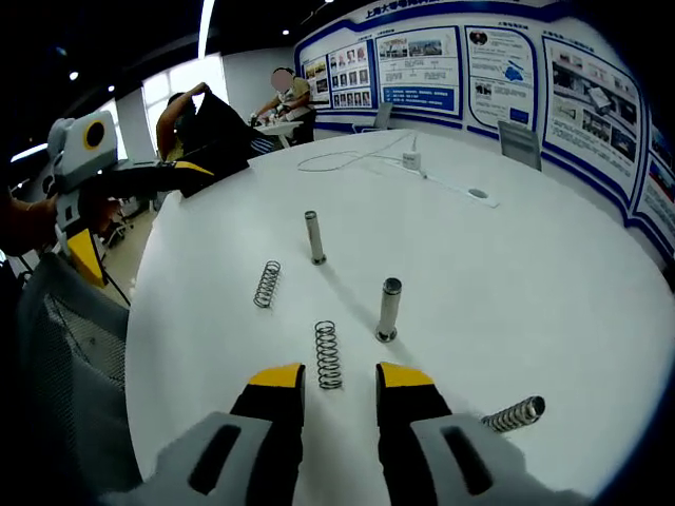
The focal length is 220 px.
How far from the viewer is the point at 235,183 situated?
496mm

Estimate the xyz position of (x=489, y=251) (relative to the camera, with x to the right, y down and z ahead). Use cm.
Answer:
(18.2, -1.2, 22.8)

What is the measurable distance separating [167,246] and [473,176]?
0.651m

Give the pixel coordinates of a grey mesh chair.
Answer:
(63, 349)

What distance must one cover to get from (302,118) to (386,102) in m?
1.050

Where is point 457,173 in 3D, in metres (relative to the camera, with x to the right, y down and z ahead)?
(0.271, -0.205, 0.440)

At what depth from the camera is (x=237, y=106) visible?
335.2 centimetres

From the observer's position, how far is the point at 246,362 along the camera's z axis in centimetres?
15.2

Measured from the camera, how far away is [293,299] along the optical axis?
20.0 centimetres

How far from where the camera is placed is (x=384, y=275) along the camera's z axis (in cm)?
21.5

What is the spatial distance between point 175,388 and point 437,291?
0.832 feet

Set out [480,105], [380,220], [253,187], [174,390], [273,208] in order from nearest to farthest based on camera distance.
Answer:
[174,390], [380,220], [273,208], [253,187], [480,105]

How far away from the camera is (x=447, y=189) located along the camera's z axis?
14.54 inches

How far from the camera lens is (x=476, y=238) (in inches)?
9.80

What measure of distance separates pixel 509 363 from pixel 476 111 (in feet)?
7.420

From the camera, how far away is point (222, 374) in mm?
142

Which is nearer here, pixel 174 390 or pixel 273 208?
pixel 174 390

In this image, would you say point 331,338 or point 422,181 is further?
point 422,181
